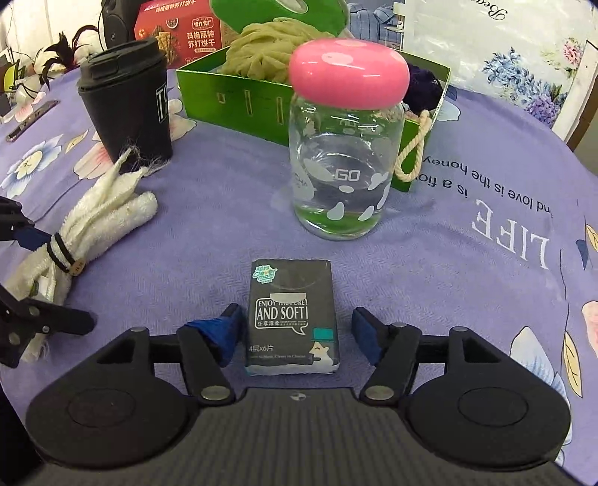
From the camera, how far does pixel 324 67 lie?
111mm

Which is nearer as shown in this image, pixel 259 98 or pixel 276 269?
pixel 276 269

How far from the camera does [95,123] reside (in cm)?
18.2

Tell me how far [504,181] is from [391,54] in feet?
0.731

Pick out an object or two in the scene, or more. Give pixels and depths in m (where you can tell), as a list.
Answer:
- green box (239, 101): 0.246 m
- tissue pack (293, 317): 0.134 m
- glass jar (345, 149)

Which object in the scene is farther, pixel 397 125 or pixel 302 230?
pixel 302 230

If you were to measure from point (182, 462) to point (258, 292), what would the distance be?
4.29 inches

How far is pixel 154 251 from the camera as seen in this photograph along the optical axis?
181mm

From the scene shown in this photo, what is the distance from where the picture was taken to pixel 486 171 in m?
0.248

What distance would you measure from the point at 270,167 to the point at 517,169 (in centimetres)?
29.1

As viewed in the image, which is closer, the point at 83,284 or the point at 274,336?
the point at 274,336

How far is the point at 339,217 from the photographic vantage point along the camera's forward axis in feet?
0.584

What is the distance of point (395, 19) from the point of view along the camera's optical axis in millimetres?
317

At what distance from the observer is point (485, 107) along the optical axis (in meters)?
0.335

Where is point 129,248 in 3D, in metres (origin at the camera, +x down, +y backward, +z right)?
(0.004, -0.181, -0.128)

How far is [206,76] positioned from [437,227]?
10.25 inches

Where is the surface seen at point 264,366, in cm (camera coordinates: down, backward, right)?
(5.6, -11.7, -1.6)

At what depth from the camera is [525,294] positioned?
0.167 meters
